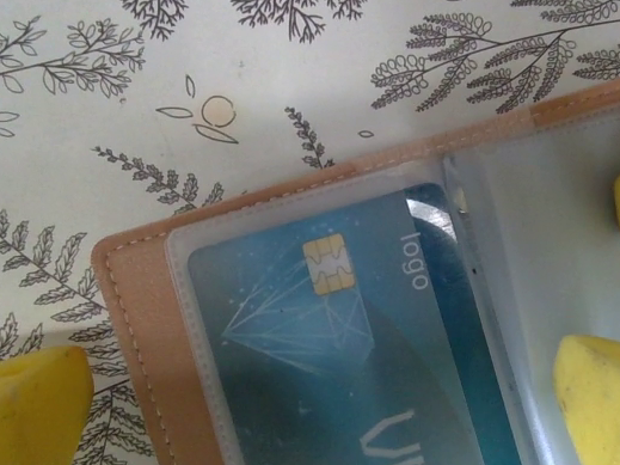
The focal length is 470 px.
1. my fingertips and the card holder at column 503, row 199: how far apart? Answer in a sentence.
Measured from the fingertips, the card holder at column 503, row 199 is 53 millimeters away.
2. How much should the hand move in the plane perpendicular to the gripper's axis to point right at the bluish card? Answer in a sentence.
To center the bluish card on the tool axis, the gripper moves 4 millimeters right and 6 millimeters up.
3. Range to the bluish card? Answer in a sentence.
The bluish card lies at roughly 97 millimeters from the camera.
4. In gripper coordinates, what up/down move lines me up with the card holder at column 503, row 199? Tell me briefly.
Shift 26 millimeters up.
